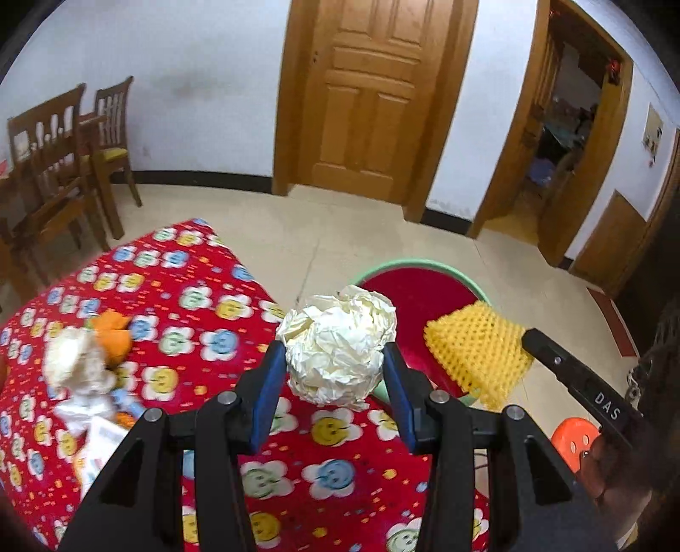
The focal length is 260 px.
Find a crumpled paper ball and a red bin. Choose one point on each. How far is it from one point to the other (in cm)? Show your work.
Crumpled paper ball: at (338, 346), depth ≈ 10.4 cm
Red bin: at (419, 271), depth ≈ 41.2 cm
Gap in the image plane ≈ 14.0 cm
Depth gap = 41.2 - 10.4 = 30.8 cm
Total distance = √(gap in the image plane² + depth gap²) = √(14.0² + 30.8²) = 33.8 cm
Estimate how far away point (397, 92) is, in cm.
125.3
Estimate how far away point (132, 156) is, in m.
1.463
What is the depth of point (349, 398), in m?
0.105
